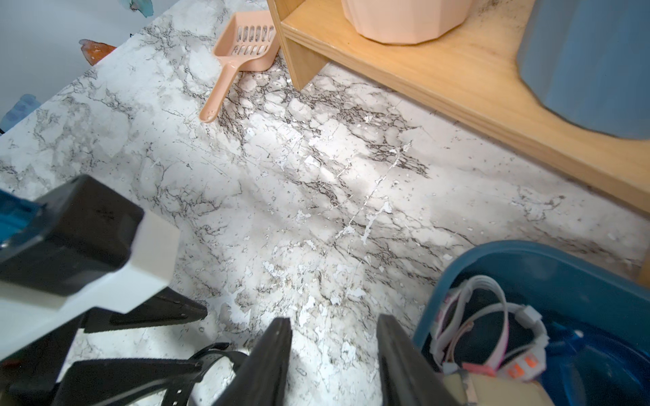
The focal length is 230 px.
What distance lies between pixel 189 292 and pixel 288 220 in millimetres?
111

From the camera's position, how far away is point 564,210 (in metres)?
0.189

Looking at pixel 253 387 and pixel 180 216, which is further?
pixel 180 216

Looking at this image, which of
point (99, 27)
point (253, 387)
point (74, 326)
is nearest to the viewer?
point (253, 387)

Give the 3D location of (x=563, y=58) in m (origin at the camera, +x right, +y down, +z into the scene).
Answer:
(0.122, -0.069, 0.117)

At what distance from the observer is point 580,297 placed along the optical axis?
13.1 centimetres

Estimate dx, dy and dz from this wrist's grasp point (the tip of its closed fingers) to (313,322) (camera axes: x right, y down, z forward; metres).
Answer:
(-0.011, 0.042, 0.091)

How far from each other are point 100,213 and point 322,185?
6.81 inches

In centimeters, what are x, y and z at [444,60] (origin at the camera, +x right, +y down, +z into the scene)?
(8.9, -9.9, 17.1)

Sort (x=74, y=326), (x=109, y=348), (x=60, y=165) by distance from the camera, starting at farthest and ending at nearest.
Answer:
(x=60, y=165) → (x=109, y=348) → (x=74, y=326)

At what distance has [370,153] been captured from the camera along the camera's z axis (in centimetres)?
23.9

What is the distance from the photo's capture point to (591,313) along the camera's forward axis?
13.6 centimetres

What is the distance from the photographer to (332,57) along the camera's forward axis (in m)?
0.204

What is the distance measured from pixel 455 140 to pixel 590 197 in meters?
0.114

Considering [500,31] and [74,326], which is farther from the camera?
[500,31]

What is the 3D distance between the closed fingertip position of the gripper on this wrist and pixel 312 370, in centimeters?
10.7

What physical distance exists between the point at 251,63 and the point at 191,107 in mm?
100

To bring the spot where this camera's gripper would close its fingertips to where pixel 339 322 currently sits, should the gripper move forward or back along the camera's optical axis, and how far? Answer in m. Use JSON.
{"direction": "forward", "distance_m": 0.088}

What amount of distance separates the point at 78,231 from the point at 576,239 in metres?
0.299

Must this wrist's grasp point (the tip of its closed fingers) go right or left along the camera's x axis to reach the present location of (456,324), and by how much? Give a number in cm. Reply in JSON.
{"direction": "right", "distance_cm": 8.7}

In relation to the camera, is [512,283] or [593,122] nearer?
[593,122]

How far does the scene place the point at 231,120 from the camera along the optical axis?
28.9 cm

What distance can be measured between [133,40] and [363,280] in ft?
1.757

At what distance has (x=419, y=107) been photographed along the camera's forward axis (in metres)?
0.251

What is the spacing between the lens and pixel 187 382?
15.3cm

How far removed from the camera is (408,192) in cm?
21.7

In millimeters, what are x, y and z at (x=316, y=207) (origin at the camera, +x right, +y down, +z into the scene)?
(-10, 6, 225)
